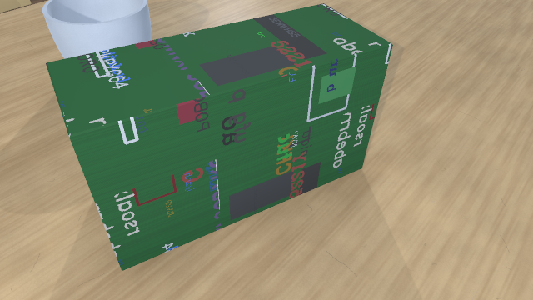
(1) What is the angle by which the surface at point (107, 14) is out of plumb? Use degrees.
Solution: 6 deg
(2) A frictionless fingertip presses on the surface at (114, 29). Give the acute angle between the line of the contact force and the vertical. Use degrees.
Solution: 89 deg
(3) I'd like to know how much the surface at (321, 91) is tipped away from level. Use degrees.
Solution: 90 deg
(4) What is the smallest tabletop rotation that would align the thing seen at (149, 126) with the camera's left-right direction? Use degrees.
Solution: 30 deg
